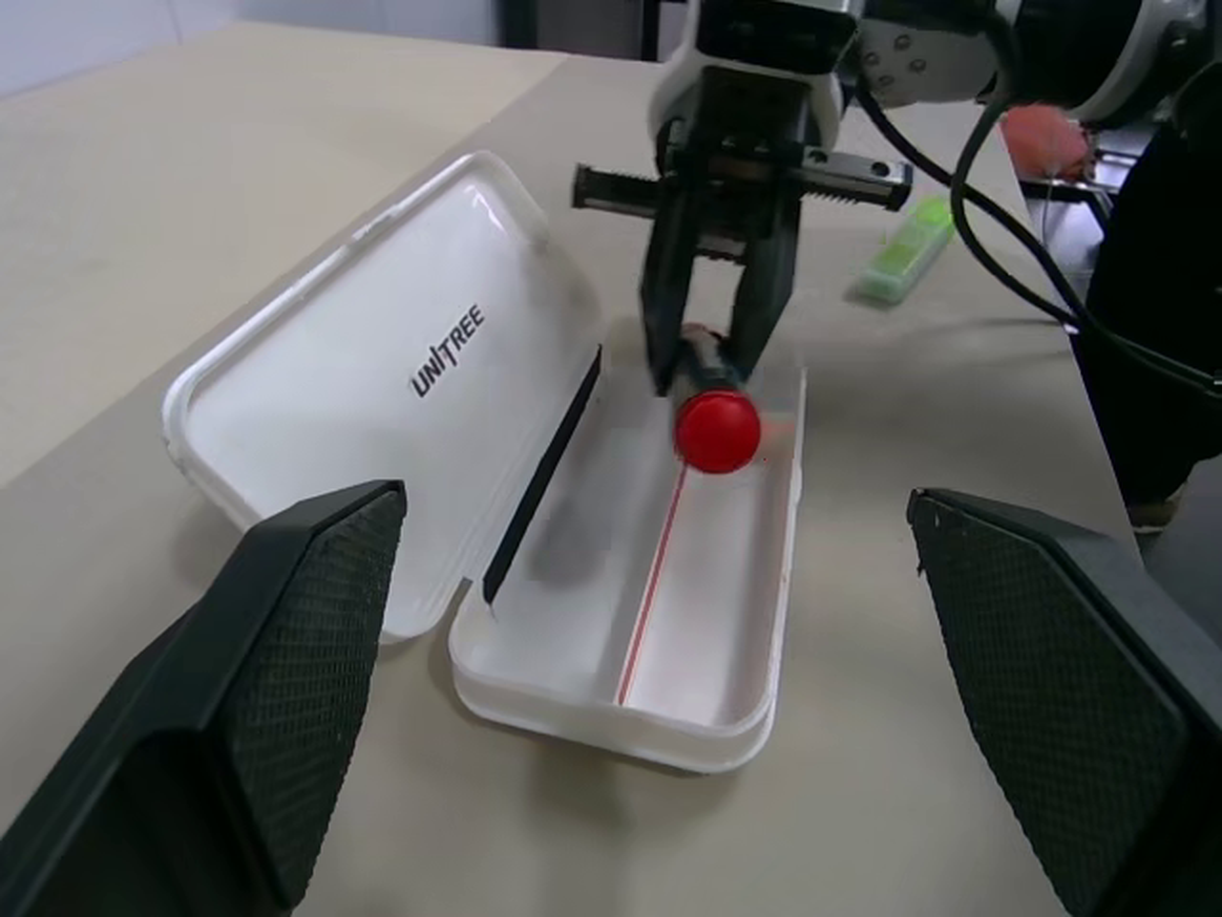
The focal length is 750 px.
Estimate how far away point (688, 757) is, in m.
0.182
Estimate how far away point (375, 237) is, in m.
0.229
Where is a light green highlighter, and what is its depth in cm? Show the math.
Pixel: (900, 247)
Opposite edges: (889, 237), (929, 267)
Size in the image = √((929 - 889)² + (267 - 237)²) = 50 px
Real size ≈ 2.7 cm
Depth = focal length × real size / size in the image = 750 × 2.7 / 50 = 40.5 cm
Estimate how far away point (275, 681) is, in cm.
6.5
